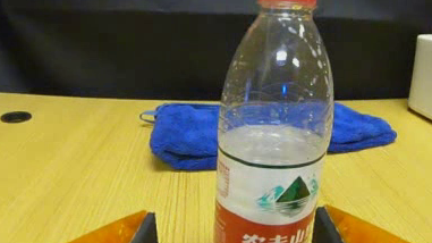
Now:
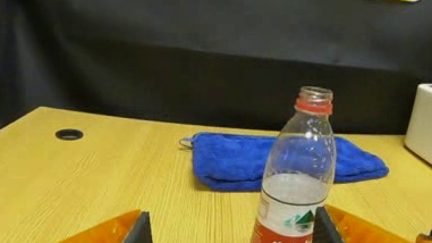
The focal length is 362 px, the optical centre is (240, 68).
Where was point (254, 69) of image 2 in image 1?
[226, 30]
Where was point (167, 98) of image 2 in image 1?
[129, 71]
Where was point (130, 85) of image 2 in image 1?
[88, 60]
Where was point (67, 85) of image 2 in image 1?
[20, 66]
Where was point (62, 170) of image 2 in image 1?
out of view
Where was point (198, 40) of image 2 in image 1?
[159, 1]
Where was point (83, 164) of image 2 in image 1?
[25, 146]
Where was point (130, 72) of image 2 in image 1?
[87, 44]
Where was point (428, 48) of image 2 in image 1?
out of view
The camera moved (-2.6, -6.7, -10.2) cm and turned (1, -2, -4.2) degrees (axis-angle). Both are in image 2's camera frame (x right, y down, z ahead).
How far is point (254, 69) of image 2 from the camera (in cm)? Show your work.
Match in image 1: (226, 30)
Lens distortion: too large to triangulate
Depth by eye ≈ 71.3 cm
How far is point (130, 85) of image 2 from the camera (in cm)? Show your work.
Match in image 1: (88, 60)
Lens distortion: too large to triangulate
Depth by eye ≈ 74.3 cm
